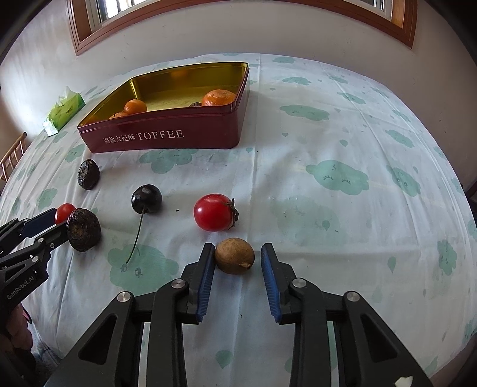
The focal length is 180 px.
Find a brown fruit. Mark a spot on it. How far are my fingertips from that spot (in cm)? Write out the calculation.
Where the fingertips would meet: pixel (239, 252), depth ≈ 12.9 cm
Brown fruit: pixel (234, 255), depth ≈ 10.9 cm
Ahead = object depth − fingertip depth = 10.9 − 12.9 = -2.0 cm
Right of the fingertips ≈ -0.3 cm
Down from the fingertips ≈ -0.4 cm
Straight-line distance = √(ahead² + right² + down²) = √((-2.0)² + (-0.3)² + (-0.4)²) = 2.1 cm
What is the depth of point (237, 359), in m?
0.09
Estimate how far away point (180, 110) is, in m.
0.15
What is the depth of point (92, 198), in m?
0.16
